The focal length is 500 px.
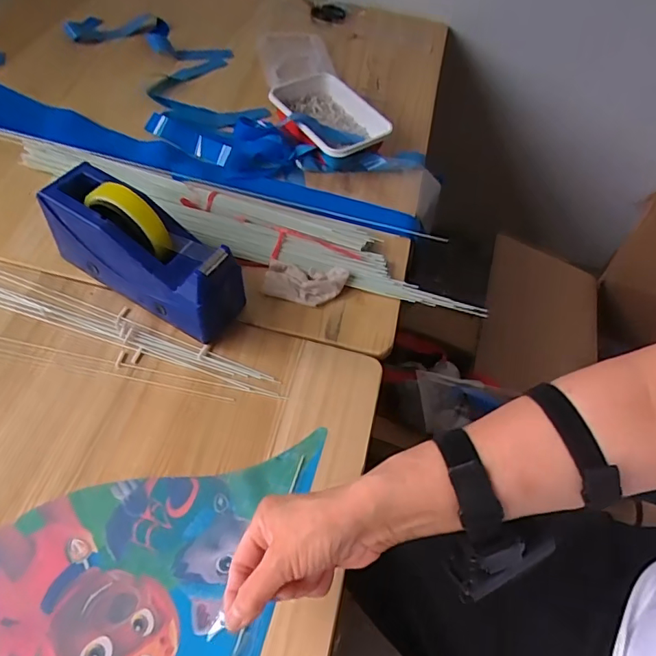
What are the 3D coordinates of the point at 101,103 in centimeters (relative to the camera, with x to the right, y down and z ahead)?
(-32.0, -31.8, 71.1)

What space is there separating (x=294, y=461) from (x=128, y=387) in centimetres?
17.7

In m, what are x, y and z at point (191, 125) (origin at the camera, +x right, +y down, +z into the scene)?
(-0.189, -0.280, 0.695)

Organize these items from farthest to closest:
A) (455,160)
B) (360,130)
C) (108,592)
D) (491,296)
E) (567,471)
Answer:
(455,160) → (491,296) → (360,130) → (108,592) → (567,471)

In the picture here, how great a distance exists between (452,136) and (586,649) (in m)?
1.132

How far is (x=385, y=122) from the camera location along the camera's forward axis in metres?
0.730

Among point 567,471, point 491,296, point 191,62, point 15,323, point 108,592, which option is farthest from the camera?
point 491,296

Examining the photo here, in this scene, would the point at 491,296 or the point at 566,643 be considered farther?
the point at 491,296

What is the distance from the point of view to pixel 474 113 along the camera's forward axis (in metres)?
1.165

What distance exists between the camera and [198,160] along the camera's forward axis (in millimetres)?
673

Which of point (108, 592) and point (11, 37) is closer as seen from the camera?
point (108, 592)

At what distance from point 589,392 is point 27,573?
0.435 m

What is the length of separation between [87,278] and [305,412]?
11.14 inches

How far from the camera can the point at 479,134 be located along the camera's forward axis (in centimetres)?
126.2

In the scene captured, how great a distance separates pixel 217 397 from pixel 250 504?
0.353 ft

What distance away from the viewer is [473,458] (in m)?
0.317

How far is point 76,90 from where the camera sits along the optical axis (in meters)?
0.714

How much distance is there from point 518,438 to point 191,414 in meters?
0.298

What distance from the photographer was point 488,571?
322 mm

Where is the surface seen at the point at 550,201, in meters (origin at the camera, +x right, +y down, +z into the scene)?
(0.692, -0.393, 1.564)

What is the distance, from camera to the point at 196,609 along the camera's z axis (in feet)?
1.284

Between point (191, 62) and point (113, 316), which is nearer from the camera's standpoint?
point (113, 316)

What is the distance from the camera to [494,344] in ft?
3.720
